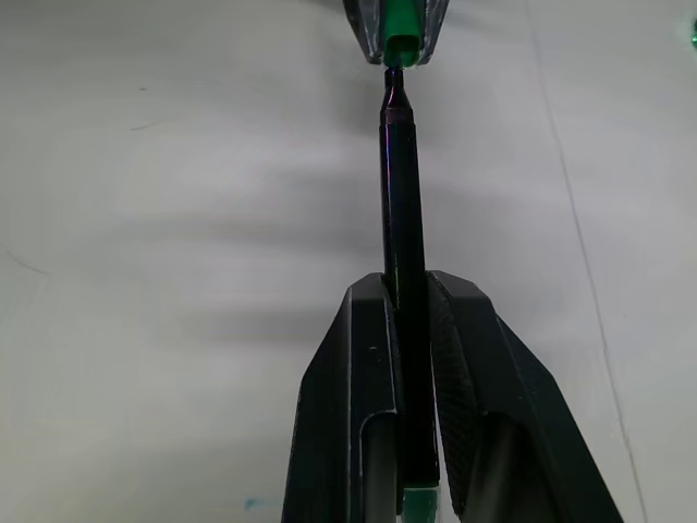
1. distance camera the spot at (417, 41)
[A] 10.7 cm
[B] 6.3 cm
[A] 10.7 cm
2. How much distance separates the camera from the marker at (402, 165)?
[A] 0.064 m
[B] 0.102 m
[B] 0.102 m
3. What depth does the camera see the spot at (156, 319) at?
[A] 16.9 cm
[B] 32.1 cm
[A] 16.9 cm
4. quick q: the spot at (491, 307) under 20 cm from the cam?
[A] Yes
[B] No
[A] Yes
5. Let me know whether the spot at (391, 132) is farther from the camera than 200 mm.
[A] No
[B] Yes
[A] No
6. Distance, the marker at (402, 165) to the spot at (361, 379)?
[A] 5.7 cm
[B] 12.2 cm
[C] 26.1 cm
[A] 5.7 cm
